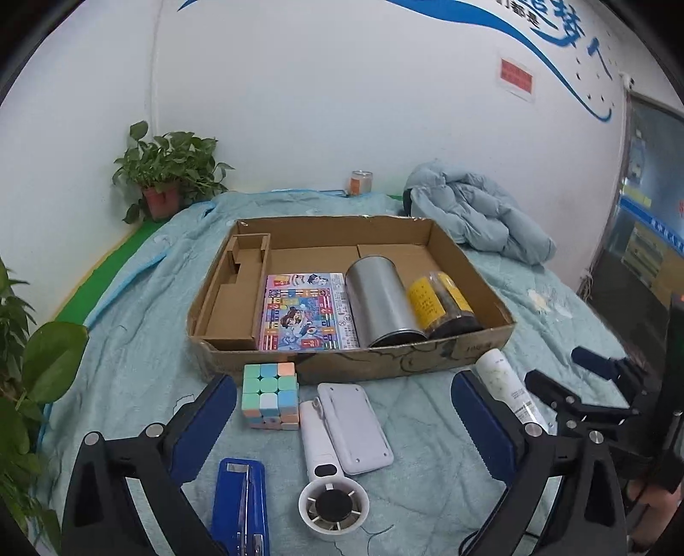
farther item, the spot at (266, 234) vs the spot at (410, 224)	spot at (410, 224)
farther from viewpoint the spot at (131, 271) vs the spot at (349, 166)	spot at (349, 166)
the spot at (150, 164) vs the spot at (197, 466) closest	spot at (197, 466)
